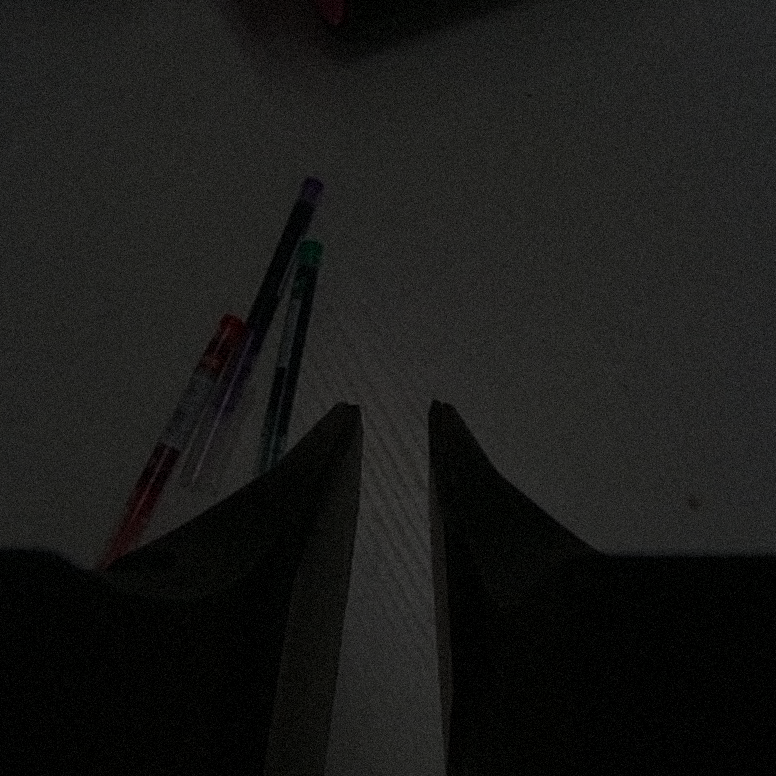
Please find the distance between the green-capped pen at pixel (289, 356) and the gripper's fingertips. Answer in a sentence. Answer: I'd put it at 6.7 inches.
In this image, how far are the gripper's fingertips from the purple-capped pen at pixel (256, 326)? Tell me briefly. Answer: Around 7.1 inches, I'd say.
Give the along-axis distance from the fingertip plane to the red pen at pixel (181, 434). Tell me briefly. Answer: Still 3.0 inches.
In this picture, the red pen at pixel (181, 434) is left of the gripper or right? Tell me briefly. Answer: Left, as far as I can tell.
